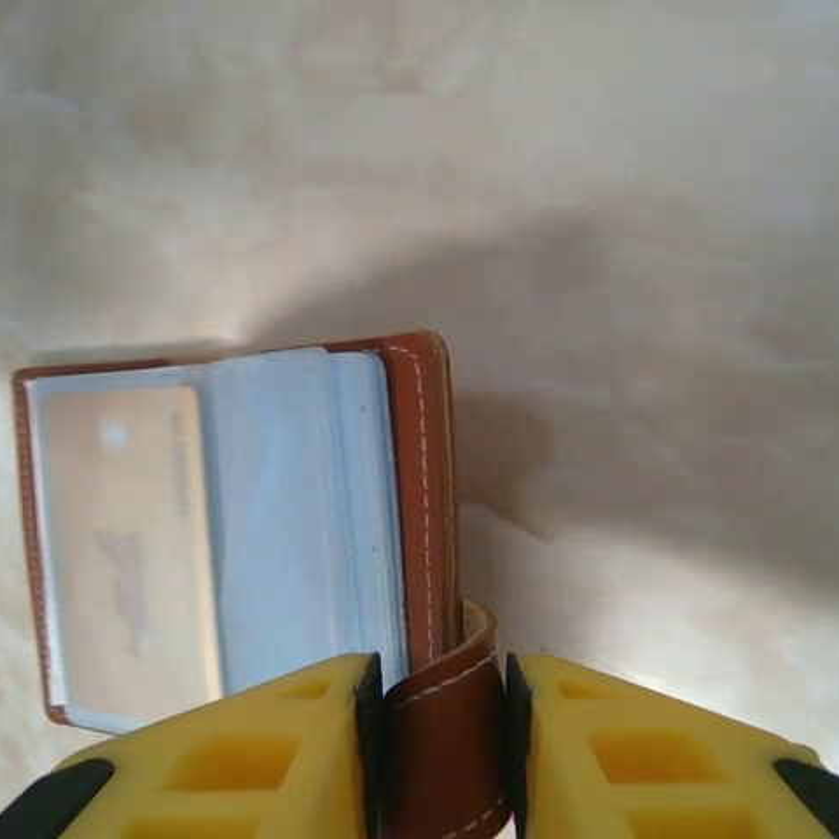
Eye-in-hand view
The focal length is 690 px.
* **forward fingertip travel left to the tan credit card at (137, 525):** 2.9 in
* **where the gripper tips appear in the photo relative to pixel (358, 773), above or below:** Above
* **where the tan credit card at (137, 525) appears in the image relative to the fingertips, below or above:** Above
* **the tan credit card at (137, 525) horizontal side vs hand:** Left
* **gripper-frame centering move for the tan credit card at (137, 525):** Left 3.0 in, down 0.9 in
